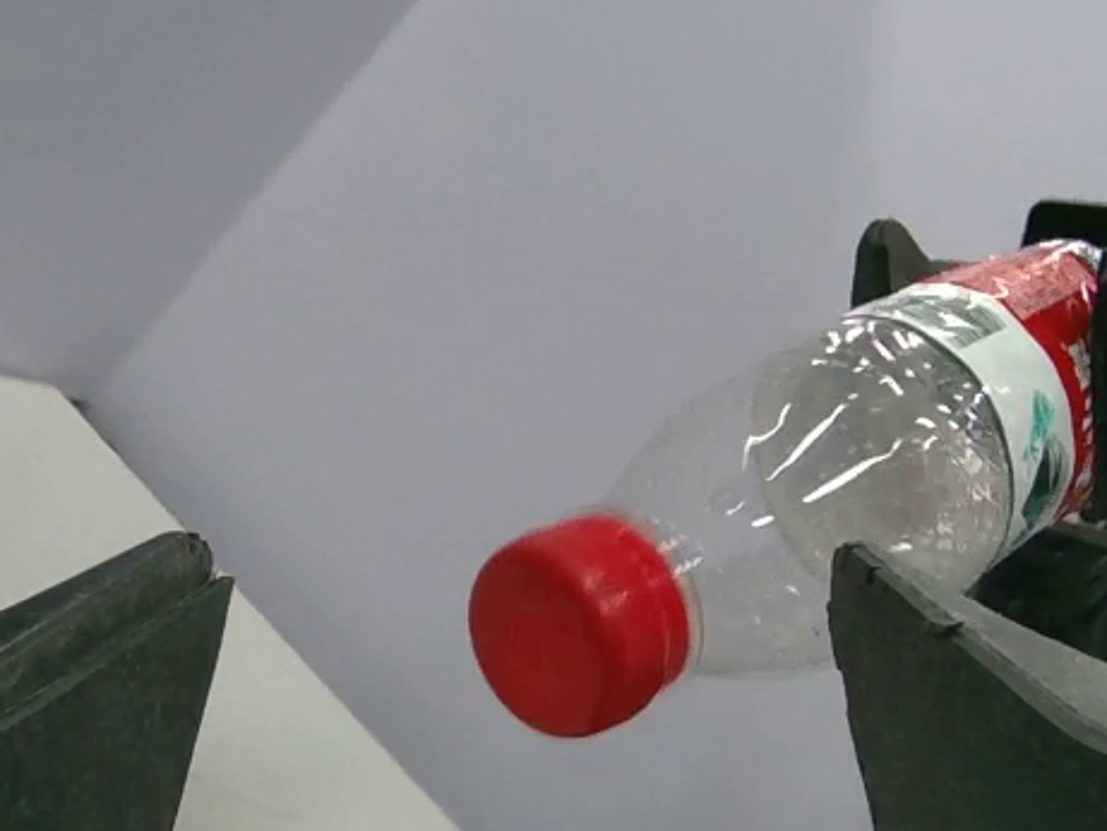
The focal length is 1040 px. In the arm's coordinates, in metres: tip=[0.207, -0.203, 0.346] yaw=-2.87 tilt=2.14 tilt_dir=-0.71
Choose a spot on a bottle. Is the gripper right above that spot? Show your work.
Bottle: at (894, 438)
Spot straight below the gripper: below the image
Offset right in the image ≈ 0.043 m
Offset up in the image ≈ 0.045 m
Image right, in the arm's axes = (cos(yaw), sin(yaw)) = (cos(-2.87), sin(-2.87)) = (-0.963, -0.268)
Image up, in the arm's axes = (-sin(yaw), cos(yaw)) = (0.268, -0.963)
Move = offset right × image right + offset up × image up = 0.043 × (-0.963, -0.268) + 0.045 × (0.268, -0.963) = (-0.029, -0.055) m
Goal = tip + move = (0.207, -0.203) + (-0.029, -0.055) = (0.178, -0.258) m
Length of the move = √((-0.029)² + (-0.055)²) = 0.062 m
Lined up (within 0.02 m)? 0.062 ≥ 0.02, so no
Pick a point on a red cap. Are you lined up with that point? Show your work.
Red cap: at (577, 604)
Spot straight below the gripper: below the image
Offset right in the image ≈ 0.012 m
Offset up in the image ≈ 0.003 m
Image right, in the arm's axes = (cos(yaw), sin(yaw)) = (cos(-2.87), sin(-2.87)) = (-0.963, -0.268)
Image up, in the arm's axes = (-sin(yaw), cos(yaw)) = (0.268, -0.963)
Move = offset right × image right + offset up × image up = 0.012 × (-0.963, -0.268) + 0.003 × (0.268, -0.963) = (-0.011, -0.006) m
Goal = tip + move = (0.207, -0.203) + (-0.011, -0.006) = (0.196, -0.209) m
Length of the move = √((-0.011)² + (-0.006)²) = 0.013 m
Lined up (within 0.02 m)? 0.013 < 0.02, so yes
